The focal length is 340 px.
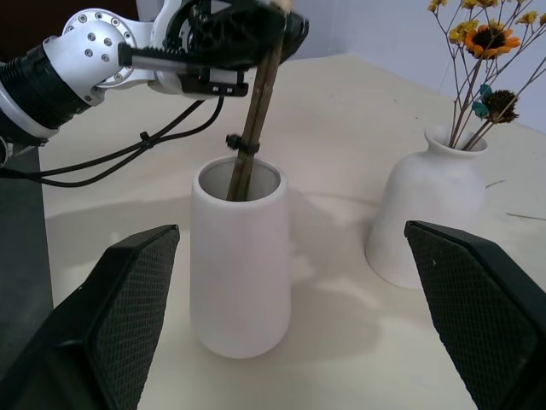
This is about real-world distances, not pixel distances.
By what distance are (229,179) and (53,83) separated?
15.6 centimetres

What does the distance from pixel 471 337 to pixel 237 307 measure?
15.1 centimetres

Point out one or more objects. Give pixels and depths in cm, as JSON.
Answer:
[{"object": "round bottle vase", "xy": [429, 213], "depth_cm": 25.3}]

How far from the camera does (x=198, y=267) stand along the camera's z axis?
8.04 inches

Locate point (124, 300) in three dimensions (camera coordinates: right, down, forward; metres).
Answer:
(-0.028, 0.019, 0.065)

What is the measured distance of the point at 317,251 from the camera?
0.328 metres

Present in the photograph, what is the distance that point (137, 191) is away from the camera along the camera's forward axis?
385 mm

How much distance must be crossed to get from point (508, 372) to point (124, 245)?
0.269 ft

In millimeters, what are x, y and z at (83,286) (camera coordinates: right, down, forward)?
(-36, 16, 65)

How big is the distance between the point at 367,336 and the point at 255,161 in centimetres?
16.1

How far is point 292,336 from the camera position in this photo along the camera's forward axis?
25.3 centimetres

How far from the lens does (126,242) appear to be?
0.081 m

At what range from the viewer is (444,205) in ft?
0.807

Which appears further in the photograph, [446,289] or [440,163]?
[440,163]

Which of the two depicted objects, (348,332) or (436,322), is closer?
(436,322)

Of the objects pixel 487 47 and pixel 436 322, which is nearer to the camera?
pixel 436 322

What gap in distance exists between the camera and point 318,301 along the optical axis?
281mm

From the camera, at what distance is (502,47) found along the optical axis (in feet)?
0.715
